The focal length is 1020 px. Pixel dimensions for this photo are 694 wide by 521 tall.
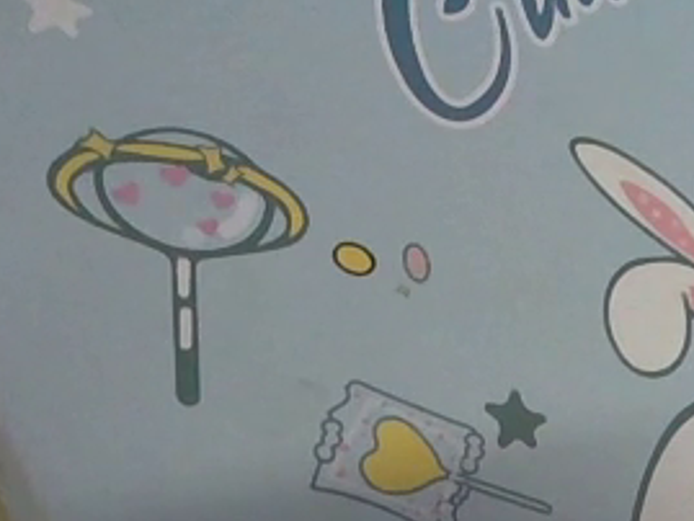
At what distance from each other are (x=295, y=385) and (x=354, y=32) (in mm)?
42

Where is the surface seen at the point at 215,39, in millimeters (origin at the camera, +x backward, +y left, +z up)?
(-111, 13, 23)

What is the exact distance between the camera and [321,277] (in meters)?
0.10

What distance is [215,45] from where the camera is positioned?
0.362ft

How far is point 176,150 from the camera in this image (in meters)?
0.10

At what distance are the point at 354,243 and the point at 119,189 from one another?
23 mm

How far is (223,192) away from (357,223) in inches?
0.54

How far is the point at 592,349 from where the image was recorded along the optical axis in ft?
0.35

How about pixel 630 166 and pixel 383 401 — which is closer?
pixel 383 401

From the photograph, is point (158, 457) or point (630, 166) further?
point (630, 166)

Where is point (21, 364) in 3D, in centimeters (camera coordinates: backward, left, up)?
(-9.1, 2.9, -0.9)

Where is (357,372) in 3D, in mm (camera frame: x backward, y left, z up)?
(-98, -1, -11)

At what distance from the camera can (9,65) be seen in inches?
4.12

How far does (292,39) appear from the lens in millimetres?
113

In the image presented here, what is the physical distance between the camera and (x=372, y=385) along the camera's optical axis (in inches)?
3.84

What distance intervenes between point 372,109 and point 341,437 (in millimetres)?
37

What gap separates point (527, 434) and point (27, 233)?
5.1 cm

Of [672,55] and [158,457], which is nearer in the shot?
[158,457]

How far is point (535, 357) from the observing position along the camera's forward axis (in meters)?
0.10

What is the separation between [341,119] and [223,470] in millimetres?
40

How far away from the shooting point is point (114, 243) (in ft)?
0.32
